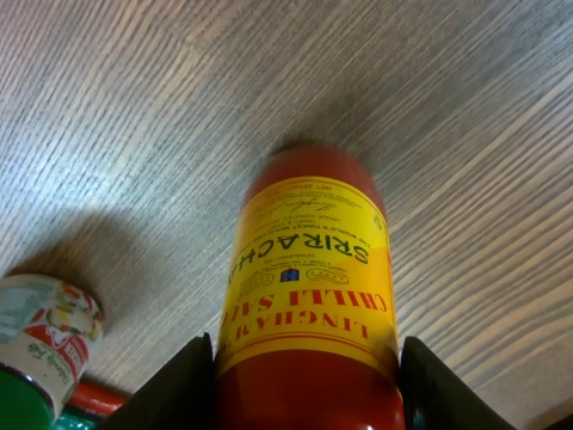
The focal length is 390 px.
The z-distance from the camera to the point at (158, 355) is 257mm.
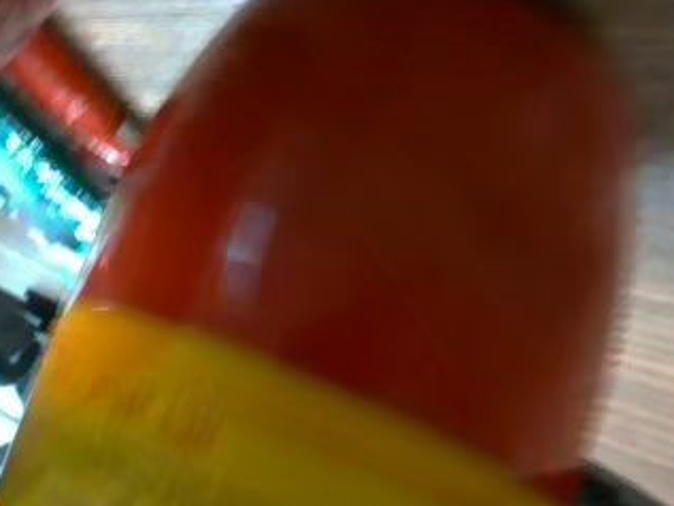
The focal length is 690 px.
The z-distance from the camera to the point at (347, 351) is 66mm.
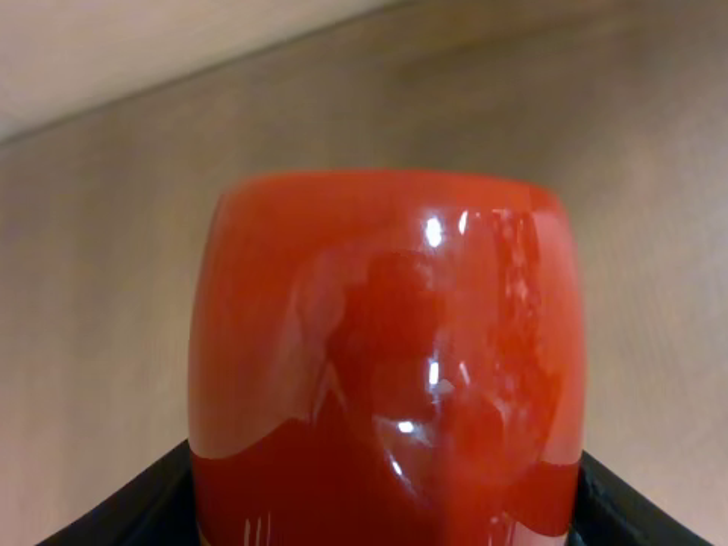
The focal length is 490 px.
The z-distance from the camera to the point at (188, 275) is 260mm.
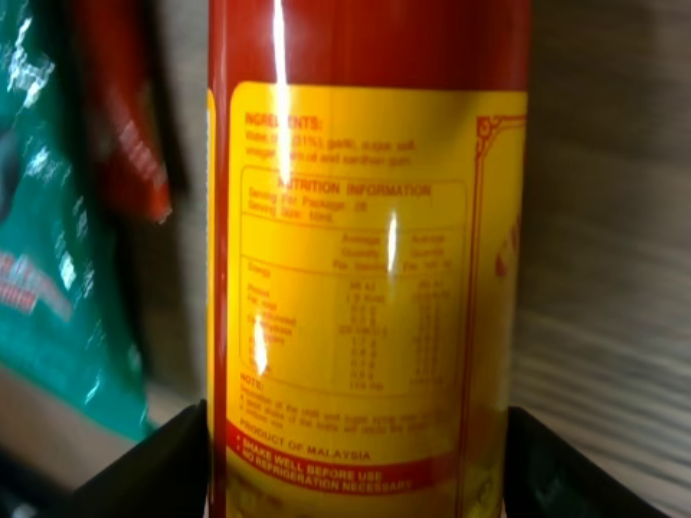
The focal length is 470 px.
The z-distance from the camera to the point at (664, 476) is 103mm.
